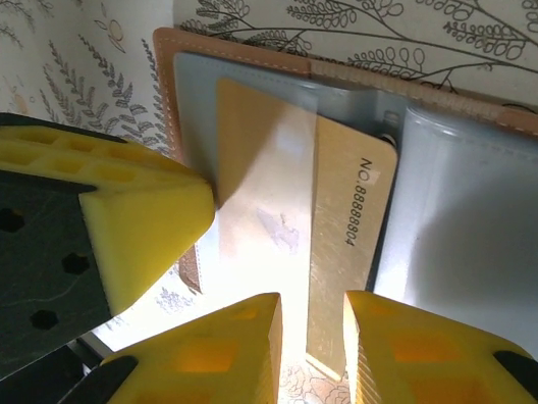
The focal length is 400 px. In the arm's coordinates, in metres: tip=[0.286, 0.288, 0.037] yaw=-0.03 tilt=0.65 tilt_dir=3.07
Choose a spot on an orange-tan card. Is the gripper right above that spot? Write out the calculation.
Orange-tan card: pixel (352, 210)
Where the gripper would land: (352, 271)
Offset right in the picture ≈ -0.001 m
Offset up in the picture ≈ 0.019 m
Picture right, in the arm's axes = (cos(yaw), sin(yaw)) = (cos(-0.03), sin(-0.03)) = (1.000, -0.030)
Picture up, in the arm's axes = (-sin(yaw), cos(yaw)) = (0.030, 1.000)
Move = offset right × picture right + offset up × picture up = -0.001 × (1.000, -0.030) + 0.019 × (0.030, 1.000) = (0.000, 0.019) m
New position = tip + move = (0.286, 0.288) + (0.000, 0.019) = (0.286, 0.307) m
Length of the move = √(0.000² + 0.019²) = 0.019 m
Lined up (within 0.02 m)? 0.019 < 0.02, so yes
